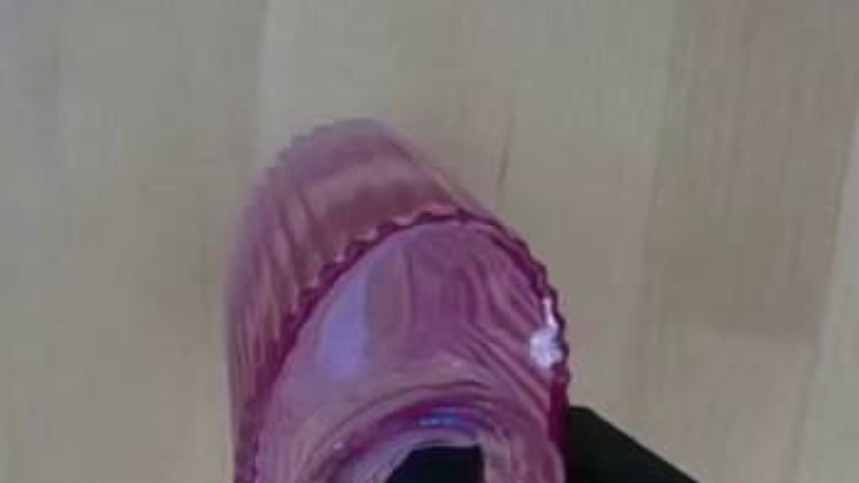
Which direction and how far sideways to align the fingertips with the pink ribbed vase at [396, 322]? left 1.6 centimeters
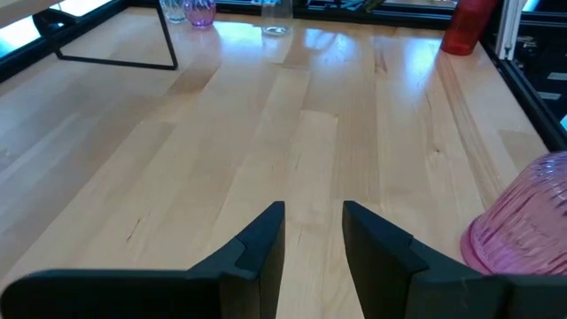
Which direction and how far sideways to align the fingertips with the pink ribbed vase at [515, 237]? right 13.7 centimeters
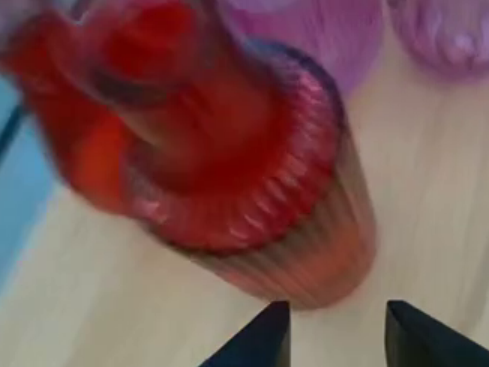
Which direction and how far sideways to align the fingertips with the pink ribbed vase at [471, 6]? right 4.9 centimeters
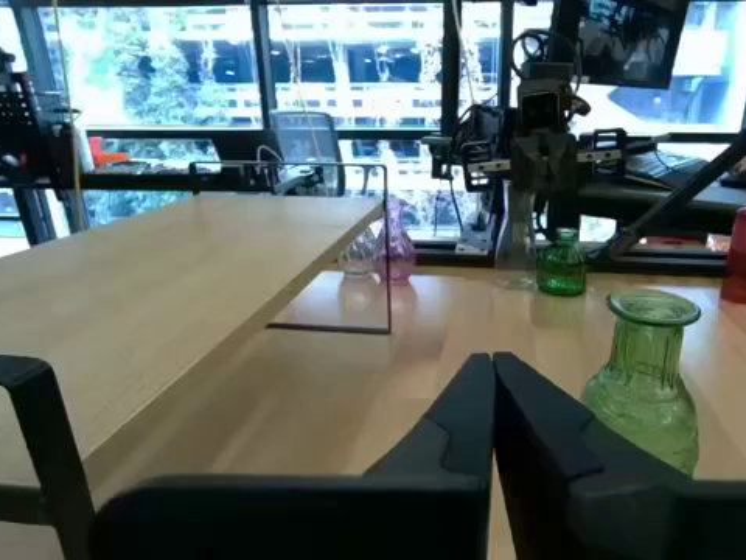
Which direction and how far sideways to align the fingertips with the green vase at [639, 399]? right 9.8 centimeters
